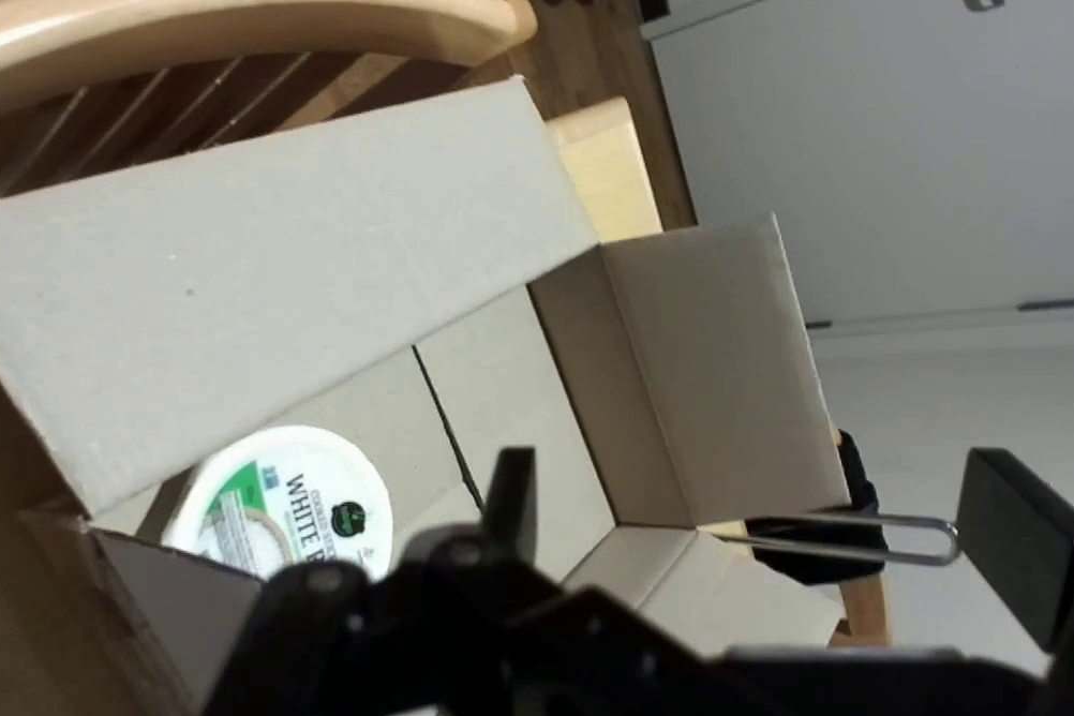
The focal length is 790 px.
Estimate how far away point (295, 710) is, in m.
0.08
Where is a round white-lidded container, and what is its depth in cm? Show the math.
Position in the image: (285, 505)
Opposite edges: (183, 498), (389, 504)
Apparent size = sqrt((389 - 183)^2 + (504 - 498)^2) = 206 px
Physical size ≈ 12.4 cm
Distance = focal length * physical size / apparent size = 790 * 12.4 / 206 = 47.6 cm
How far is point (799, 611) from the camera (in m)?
0.64
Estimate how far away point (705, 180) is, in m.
2.52
